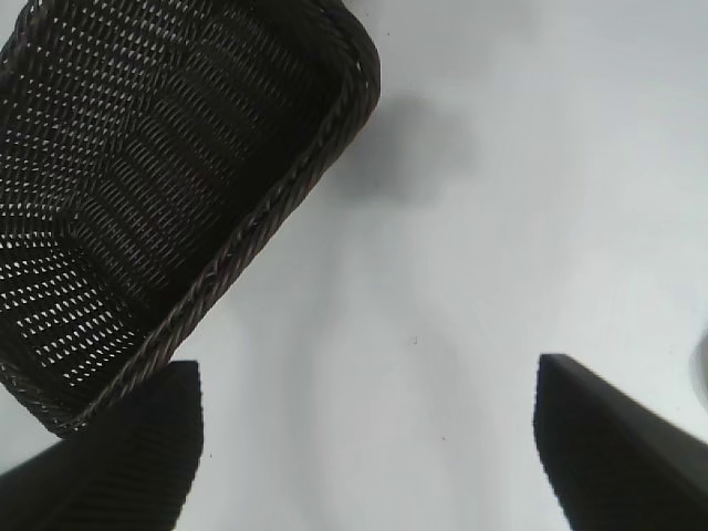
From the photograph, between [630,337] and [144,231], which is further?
[144,231]

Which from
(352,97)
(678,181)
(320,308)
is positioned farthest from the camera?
(320,308)

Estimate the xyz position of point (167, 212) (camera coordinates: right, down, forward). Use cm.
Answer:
(-12.4, -2.6, 37.1)

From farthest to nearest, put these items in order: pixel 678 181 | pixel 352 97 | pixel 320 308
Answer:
pixel 320 308 > pixel 678 181 > pixel 352 97

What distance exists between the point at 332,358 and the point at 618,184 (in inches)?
7.47

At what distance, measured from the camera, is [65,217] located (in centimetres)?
38.4

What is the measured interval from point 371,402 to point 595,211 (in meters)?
0.167

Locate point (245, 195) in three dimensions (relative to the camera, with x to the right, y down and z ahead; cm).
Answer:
(-7.2, -3.7, 36.5)

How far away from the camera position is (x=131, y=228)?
377mm

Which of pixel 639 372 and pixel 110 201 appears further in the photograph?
pixel 110 201

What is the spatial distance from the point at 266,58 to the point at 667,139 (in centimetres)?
22.9

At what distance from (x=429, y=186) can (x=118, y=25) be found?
8.05 inches

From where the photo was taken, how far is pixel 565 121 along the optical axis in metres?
0.308

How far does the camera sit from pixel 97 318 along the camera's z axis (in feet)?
1.196

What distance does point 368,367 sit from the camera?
0.342 m

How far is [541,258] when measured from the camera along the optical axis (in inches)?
12.29

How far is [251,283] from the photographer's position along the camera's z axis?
1.200ft

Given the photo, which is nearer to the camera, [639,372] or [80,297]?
[639,372]

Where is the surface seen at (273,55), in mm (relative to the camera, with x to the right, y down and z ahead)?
(-51, -119, 345)

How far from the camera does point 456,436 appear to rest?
0.327 m

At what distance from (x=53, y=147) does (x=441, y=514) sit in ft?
1.060

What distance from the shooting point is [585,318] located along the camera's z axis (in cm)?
30.6
